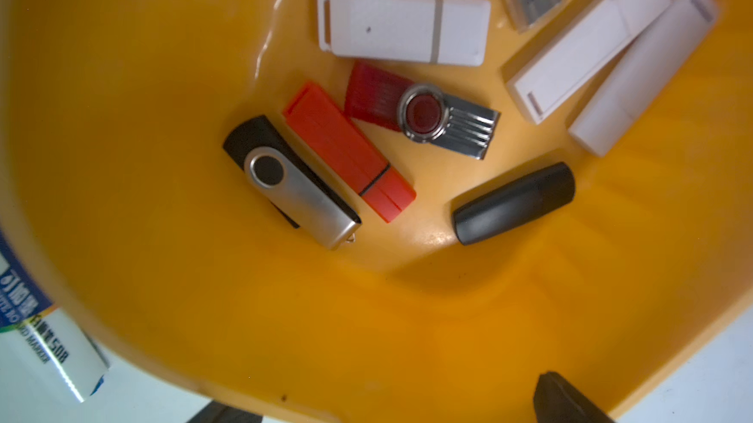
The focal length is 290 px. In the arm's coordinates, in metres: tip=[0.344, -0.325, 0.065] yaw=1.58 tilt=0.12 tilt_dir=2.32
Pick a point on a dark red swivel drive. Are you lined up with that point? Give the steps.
Dark red swivel drive: at (422, 110)
Where the gripper would land: (396, 318)
Offset right in the picture ≈ 0.011 m
Offset up in the picture ≈ 0.080 m
Picture right, in the arm's axes = (cos(yaw), sin(yaw)) = (cos(1.58), sin(1.58)) = (-0.009, 1.000)
Picture up, in the arm's axes = (-sin(yaw), cos(yaw)) = (-1.000, -0.009)
Move = offset right × picture right + offset up × picture up = 0.011 × (-0.009, 1.000) + 0.080 × (-1.000, -0.009) = (-0.080, 0.010) m
Target = tip + move = (0.344, -0.325) + (-0.080, 0.010) = (0.264, -0.315) m
Length of the move = √((-0.080)² + 0.010²) = 0.081 m
Lined up (within 0.02 m)? 0.081 ≥ 0.02, so no
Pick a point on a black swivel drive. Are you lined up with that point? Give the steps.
Black swivel drive: at (290, 181)
Where the gripper would land: (396, 318)
Offset right in the picture ≈ -0.038 m
Offset up in the picture ≈ 0.057 m
Picture right, in the arm's axes = (cos(yaw), sin(yaw)) = (cos(1.58), sin(1.58)) = (-0.009, 1.000)
Picture up, in the arm's axes = (-sin(yaw), cos(yaw)) = (-1.000, -0.009)
Move = offset right × picture right + offset up × picture up = -0.038 × (-0.009, 1.000) + 0.057 × (-1.000, -0.009) = (-0.057, -0.039) m
Target = tip + move = (0.344, -0.325) + (-0.057, -0.039) = (0.287, -0.364) m
Length of the move = √((-0.057)² + (-0.039)²) = 0.069 m
Lined up (within 0.02 m)? 0.069 ≥ 0.02, so no
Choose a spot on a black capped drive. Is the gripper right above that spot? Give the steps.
Black capped drive: at (513, 202)
Where the gripper would land: (396, 318)
Offset right in the picture ≈ 0.051 m
Offset up in the picture ≈ 0.045 m
Picture right, in the arm's axes = (cos(yaw), sin(yaw)) = (cos(1.58), sin(1.58)) = (-0.009, 1.000)
Picture up, in the arm's axes = (-sin(yaw), cos(yaw)) = (-1.000, -0.009)
Move = offset right × picture right + offset up × picture up = 0.051 × (-0.009, 1.000) + 0.045 × (-1.000, -0.009) = (-0.045, 0.051) m
Target = tip + move = (0.344, -0.325) + (-0.045, 0.051) = (0.299, -0.274) m
Length of the move = √((-0.045)² + 0.051²) = 0.068 m
Lined up (within 0.02 m)? 0.068 ≥ 0.02, so no
